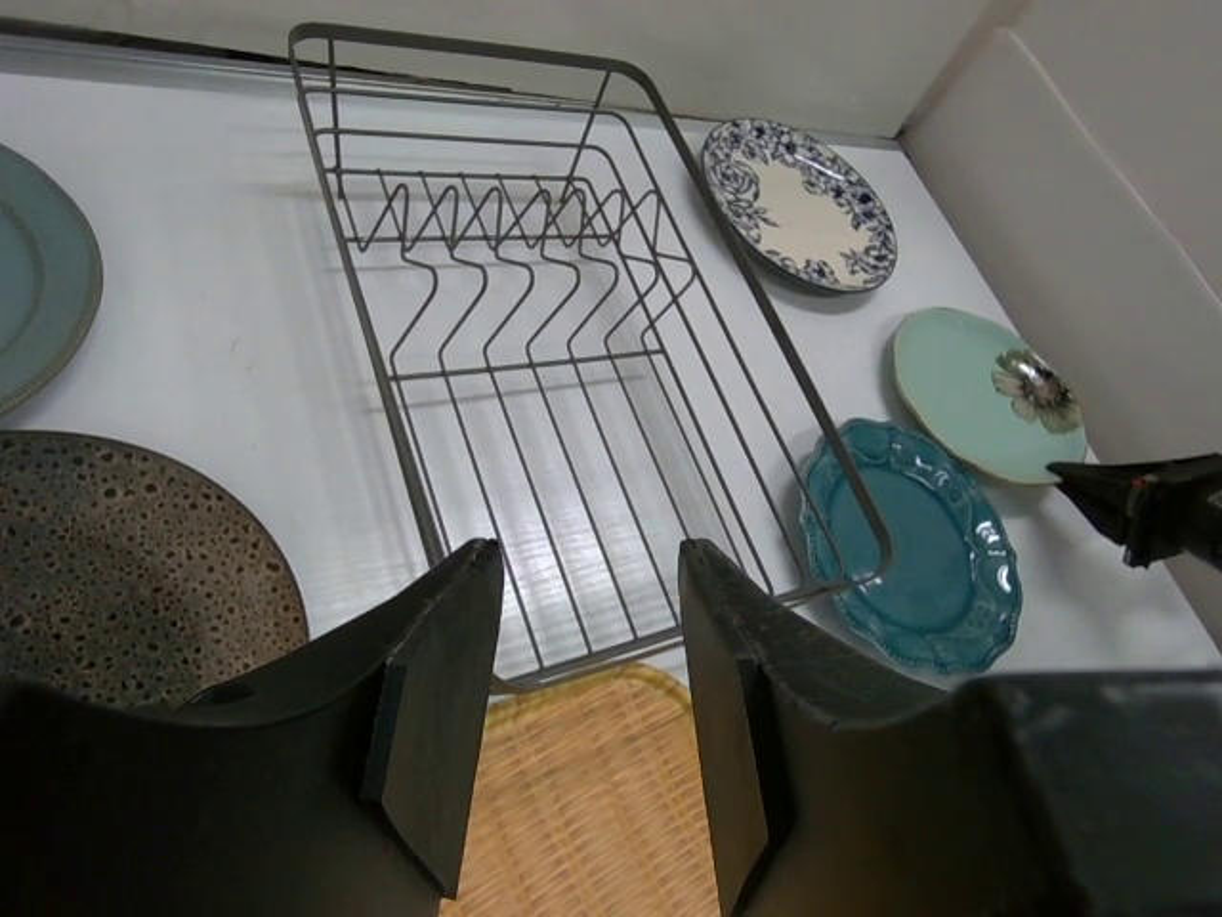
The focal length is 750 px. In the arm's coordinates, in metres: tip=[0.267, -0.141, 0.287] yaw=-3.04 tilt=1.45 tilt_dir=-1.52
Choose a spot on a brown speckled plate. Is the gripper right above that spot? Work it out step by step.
Brown speckled plate: at (146, 591)
Going straight down, the gripper lands at: (398, 776)
Gap right in the picture ≈ -0.132 m
Gap up in the picture ≈ 0.077 m
Picture right, in the arm's axes = (cos(yaw), sin(yaw)) = (cos(-3.04), sin(-3.04)) = (-0.995, -0.101)
Picture up, in the arm's axes = (-sin(yaw), cos(yaw)) = (0.101, -0.995)
Move = gap right × picture right + gap up × picture up = -0.132 × (-0.995, -0.101) + 0.077 × (0.101, -0.995) = (0.139, -0.063) m
New position = tip + move = (0.267, -0.141) + (0.139, -0.063) = (0.406, -0.204) m
Length of the move = √(0.139² + (-0.063)²) = 0.153 m
Lined up (within 0.02 m)? 0.153 ≥ 0.02, so no
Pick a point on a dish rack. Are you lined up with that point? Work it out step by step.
Dish rack: at (587, 415)
Going straight down, the gripper lands at: (398, 776)
Gap right in the picture ≈ 0.094 m
Gap up in the picture ≈ 0.240 m
Picture right, in the arm's axes = (cos(yaw), sin(yaw)) = (cos(-3.04), sin(-3.04)) = (-0.995, -0.101)
Picture up, in the arm's axes = (-sin(yaw), cos(yaw)) = (0.101, -0.995)
Move = gap right × picture right + gap up × picture up = 0.094 × (-0.995, -0.101) + 0.240 × (0.101, -0.995) = (-0.069, -0.248) m
New position = tip + move = (0.267, -0.141) + (-0.069, -0.248) = (0.198, -0.389) m
Length of the move = √((-0.069)² + (-0.248)²) = 0.257 m
Lined up (within 0.02 m)? 0.257 ≥ 0.02, so no
